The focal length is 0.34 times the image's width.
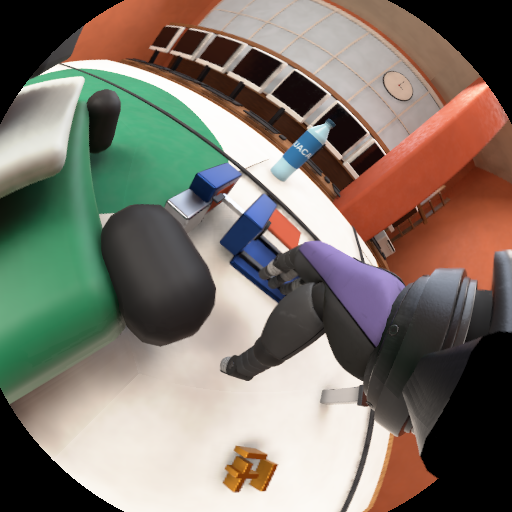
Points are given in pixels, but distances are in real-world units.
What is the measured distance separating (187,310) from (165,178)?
0.898ft

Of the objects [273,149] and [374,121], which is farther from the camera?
[374,121]

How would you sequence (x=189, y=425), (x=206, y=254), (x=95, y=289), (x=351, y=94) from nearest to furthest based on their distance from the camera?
(x=95, y=289), (x=189, y=425), (x=206, y=254), (x=351, y=94)

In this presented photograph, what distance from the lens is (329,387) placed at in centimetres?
24.7

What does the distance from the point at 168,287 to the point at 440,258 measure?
3.178 m

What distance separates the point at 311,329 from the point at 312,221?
562mm

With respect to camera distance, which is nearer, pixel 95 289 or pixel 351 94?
pixel 95 289

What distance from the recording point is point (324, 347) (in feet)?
0.973

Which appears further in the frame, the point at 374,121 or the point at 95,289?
the point at 374,121

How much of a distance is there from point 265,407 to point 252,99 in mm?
3604

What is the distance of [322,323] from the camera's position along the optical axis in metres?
0.074

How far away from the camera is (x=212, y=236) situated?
0.884ft

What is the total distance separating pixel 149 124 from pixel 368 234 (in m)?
1.824

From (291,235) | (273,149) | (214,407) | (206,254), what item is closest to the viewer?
(214,407)

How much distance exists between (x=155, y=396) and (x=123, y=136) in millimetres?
451

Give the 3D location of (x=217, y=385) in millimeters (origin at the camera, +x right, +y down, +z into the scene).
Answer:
(-44, 148, 157)

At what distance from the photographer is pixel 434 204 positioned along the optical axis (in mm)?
2034

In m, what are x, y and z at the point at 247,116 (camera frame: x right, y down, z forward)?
(-0.093, -1.521, 1.464)

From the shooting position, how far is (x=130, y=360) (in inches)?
4.63

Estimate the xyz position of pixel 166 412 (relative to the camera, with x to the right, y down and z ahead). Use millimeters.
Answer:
(-90, 158, 107)

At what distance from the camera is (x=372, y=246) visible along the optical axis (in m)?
1.888

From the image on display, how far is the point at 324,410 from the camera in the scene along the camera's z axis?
0.691ft

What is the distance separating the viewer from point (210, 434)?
0.114 metres
